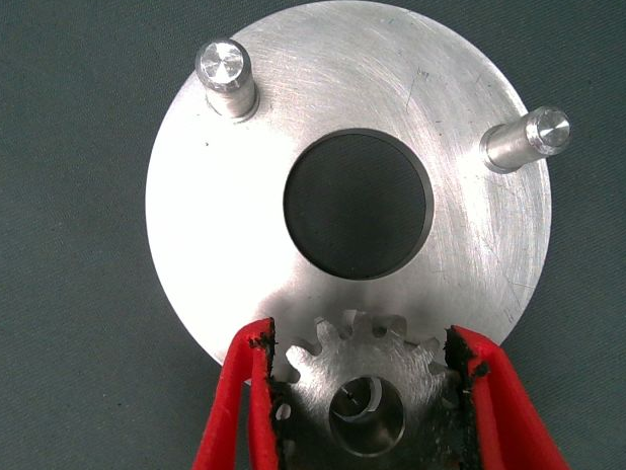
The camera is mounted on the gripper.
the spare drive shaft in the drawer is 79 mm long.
How far is the carrier disc seen at (243, 245) to the surface at (126, 242) (cm)?
Answer:
3.8 centimetres
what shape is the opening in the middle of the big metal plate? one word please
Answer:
round
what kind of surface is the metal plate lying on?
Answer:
a dark grey-green mat
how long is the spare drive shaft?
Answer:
79 mm
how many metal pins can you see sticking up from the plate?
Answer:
two
